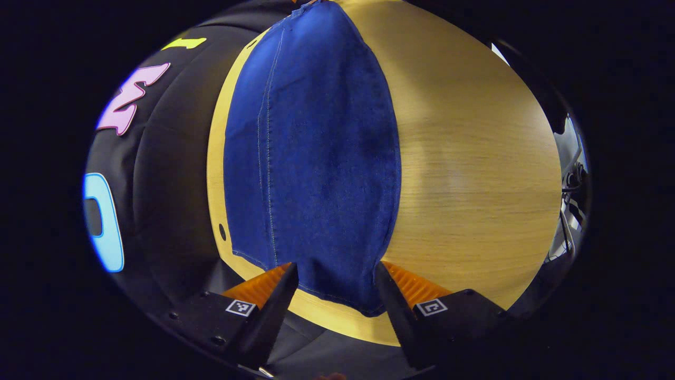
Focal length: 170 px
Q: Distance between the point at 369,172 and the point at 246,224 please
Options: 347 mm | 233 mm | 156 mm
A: 233 mm
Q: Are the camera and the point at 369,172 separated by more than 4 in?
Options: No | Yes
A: Yes
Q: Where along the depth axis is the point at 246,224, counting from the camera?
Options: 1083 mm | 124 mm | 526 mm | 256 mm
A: 256 mm
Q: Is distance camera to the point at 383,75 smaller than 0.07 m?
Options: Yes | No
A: No
